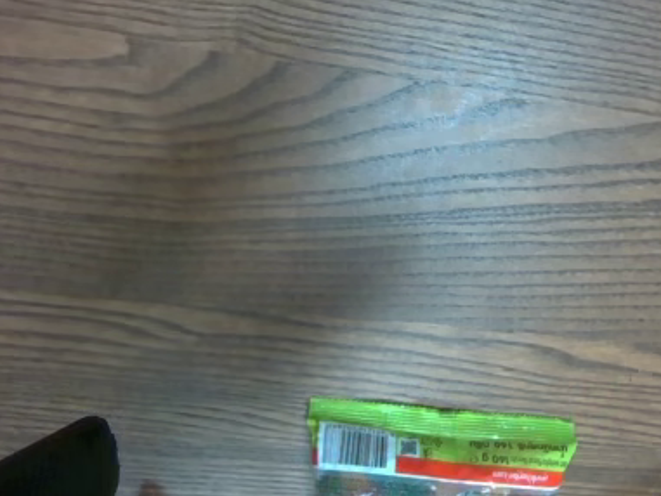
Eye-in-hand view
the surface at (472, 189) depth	27 cm
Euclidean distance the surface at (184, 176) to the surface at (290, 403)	12 cm
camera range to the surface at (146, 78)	27 cm
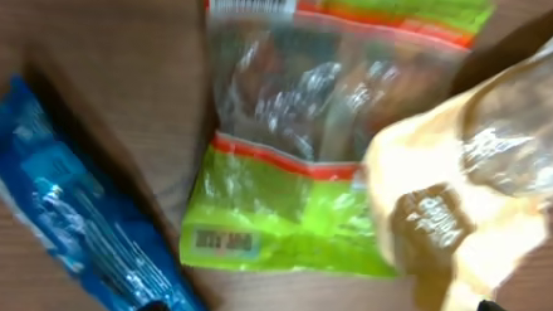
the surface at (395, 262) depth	21 cm
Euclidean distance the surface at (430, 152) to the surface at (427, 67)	4 cm
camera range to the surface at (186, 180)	24 cm
